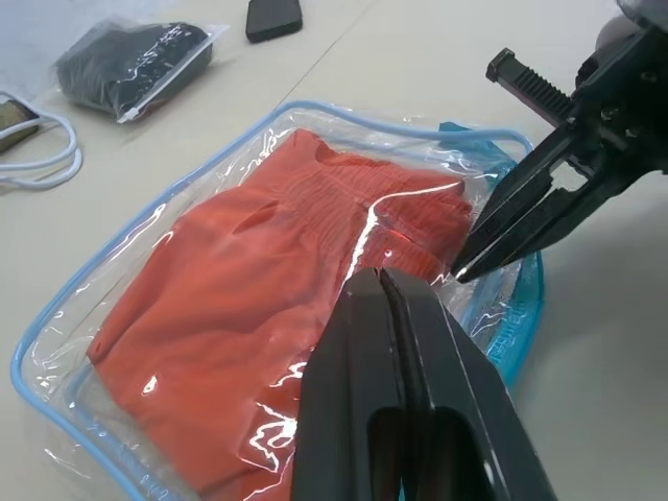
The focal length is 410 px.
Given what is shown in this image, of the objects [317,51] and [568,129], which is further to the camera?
[317,51]

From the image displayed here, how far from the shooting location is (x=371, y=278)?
0.084 m

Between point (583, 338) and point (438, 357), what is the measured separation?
16.9 cm

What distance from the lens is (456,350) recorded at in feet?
0.211

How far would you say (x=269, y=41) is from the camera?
19.35 inches

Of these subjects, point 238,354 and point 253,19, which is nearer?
point 238,354

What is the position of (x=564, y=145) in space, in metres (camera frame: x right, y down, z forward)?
(0.090, -0.042, 0.159)

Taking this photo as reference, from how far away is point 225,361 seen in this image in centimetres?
19.2

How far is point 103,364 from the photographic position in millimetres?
204

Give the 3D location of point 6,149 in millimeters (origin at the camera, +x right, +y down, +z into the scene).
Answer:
(-345, -108, 429)

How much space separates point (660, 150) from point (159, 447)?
0.227 metres

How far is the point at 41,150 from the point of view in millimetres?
430

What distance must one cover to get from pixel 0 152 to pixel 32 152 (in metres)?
0.031

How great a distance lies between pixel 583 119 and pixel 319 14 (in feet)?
1.476

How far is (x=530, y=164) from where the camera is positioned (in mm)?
166

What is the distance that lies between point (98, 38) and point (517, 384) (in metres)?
0.520

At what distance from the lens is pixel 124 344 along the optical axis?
20.5 centimetres

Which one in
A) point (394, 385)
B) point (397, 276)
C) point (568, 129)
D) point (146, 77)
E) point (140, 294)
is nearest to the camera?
point (394, 385)

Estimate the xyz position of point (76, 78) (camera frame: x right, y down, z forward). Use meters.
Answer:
(-0.279, -0.188, 0.440)

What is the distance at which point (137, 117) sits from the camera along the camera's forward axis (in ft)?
1.360

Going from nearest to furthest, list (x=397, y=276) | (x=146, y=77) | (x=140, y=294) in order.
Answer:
1. (x=397, y=276)
2. (x=140, y=294)
3. (x=146, y=77)

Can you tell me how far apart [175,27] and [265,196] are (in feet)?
1.062

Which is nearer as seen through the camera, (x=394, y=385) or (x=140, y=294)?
(x=394, y=385)
